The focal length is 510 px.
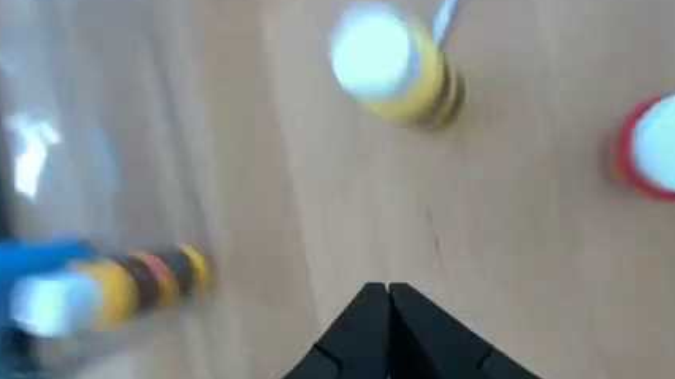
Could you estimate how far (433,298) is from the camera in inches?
10.26

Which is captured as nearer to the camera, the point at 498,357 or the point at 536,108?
the point at 498,357

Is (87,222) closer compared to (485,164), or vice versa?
(485,164)

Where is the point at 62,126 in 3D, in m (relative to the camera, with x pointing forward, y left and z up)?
(0.366, 0.196, 0.045)

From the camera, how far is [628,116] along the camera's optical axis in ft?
0.742

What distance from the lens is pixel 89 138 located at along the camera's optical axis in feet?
1.165

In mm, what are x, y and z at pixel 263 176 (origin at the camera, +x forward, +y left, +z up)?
(300, 43, 7)

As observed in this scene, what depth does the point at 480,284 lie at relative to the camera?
25.1cm

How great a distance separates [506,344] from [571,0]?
0.163 m

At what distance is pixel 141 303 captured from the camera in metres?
0.259

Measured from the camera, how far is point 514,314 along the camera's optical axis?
0.245 metres

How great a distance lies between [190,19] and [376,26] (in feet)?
0.621

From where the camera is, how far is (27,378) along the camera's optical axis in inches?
14.64

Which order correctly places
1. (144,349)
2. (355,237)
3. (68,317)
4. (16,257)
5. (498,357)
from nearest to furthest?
(498,357)
(68,317)
(355,237)
(16,257)
(144,349)

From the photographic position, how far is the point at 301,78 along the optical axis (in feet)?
0.951

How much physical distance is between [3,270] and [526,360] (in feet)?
0.961

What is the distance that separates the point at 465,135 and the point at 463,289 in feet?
0.250

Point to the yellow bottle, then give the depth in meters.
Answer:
(396,67), 0.166 meters
